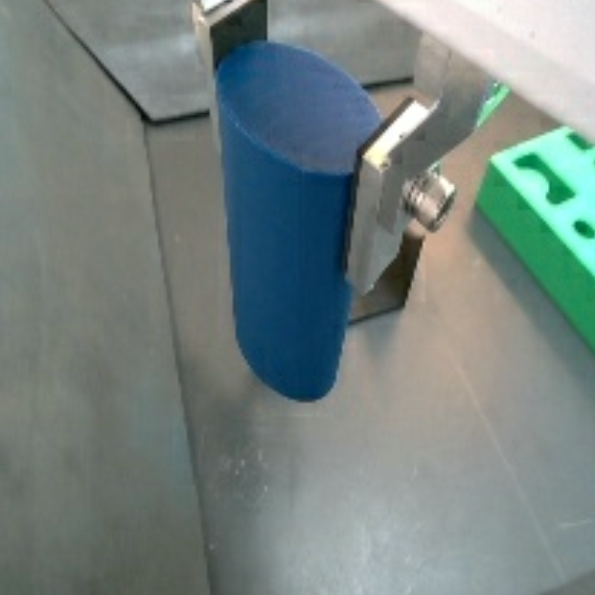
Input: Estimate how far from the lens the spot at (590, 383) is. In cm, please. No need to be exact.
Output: I'd say 42 cm.
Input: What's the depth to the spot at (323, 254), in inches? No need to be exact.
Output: It's roughly 5 in from the lens.
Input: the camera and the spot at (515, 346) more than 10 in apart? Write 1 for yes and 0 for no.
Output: 1
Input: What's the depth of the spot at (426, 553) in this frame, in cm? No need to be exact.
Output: That's 34 cm.
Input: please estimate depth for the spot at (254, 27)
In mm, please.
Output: 138 mm from the camera.
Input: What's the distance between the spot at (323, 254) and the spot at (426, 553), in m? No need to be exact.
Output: Straight line: 0.27 m.
